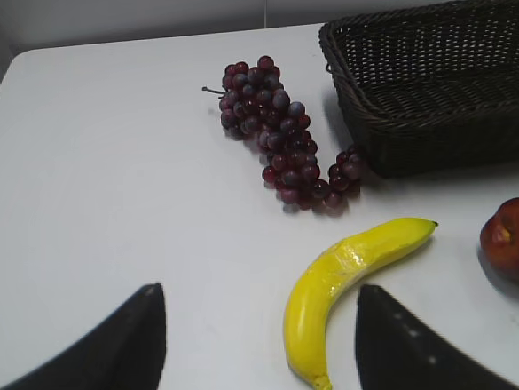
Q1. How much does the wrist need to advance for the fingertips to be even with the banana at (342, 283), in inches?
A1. Something like 8.6 in.

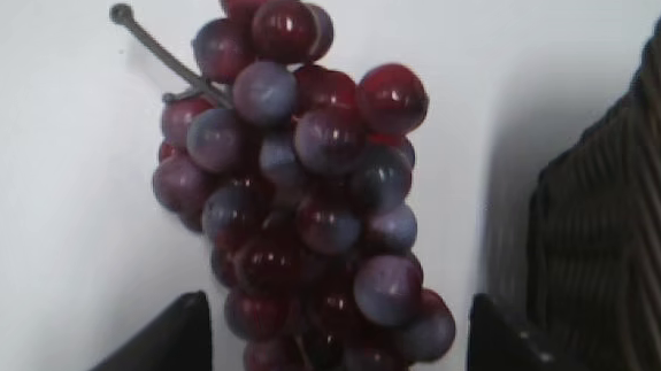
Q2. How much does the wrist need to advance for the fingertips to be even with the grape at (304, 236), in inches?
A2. Something like 1.4 in.

